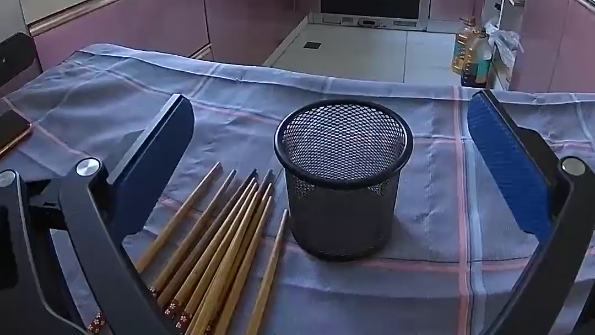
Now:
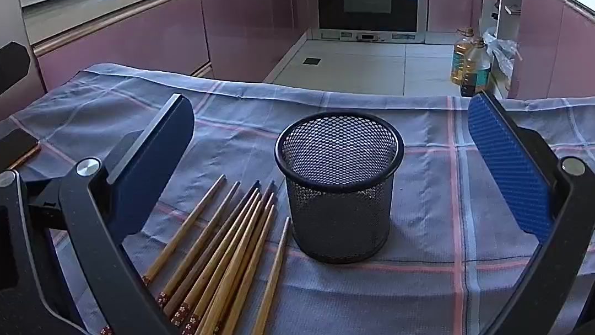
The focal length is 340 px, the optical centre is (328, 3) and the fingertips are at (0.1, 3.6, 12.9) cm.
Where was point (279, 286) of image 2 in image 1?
[275, 283]
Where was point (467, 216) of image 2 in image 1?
[473, 213]
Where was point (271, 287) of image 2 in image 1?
[267, 284]
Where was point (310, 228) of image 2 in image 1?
[310, 224]
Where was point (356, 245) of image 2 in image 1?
[358, 243]
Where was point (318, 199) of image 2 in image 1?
[319, 193]
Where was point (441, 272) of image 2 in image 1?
[445, 272]
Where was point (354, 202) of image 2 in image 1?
[357, 197]
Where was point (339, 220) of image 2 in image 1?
[340, 216]
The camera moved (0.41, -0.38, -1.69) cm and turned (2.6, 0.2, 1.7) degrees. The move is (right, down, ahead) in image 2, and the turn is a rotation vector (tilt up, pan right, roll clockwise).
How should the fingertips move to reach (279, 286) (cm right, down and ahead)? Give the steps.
Same point in image 1: (275, 283)
Lens distortion: too large to triangulate
Depth by eye ≈ 17.9 cm
Right of the camera ≈ -3.5 cm
Down from the camera ≈ 20.4 cm
From the fingertips = (right, down, depth) - fingertips = (-3.5, 20.4, 17.9) - (0.1, 3.6, 12.9) = (-3.6, 16.8, 5.0) cm
Would the fingertips close on that exact spot? no
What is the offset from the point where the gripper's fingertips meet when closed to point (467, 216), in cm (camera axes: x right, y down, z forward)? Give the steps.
Same point in image 1: (473, 213)
Lens distortion: too large to triangulate
Depth by eye ≈ 23.0 cm
Right of the camera ≈ 11.9 cm
Down from the camera ≈ 18.2 cm
From the fingertips = (right, down, depth) - fingertips = (11.9, 18.2, 23.0) - (0.1, 3.6, 12.9) = (11.8, 14.6, 10.1) cm
Would the fingertips close on that exact spot? no
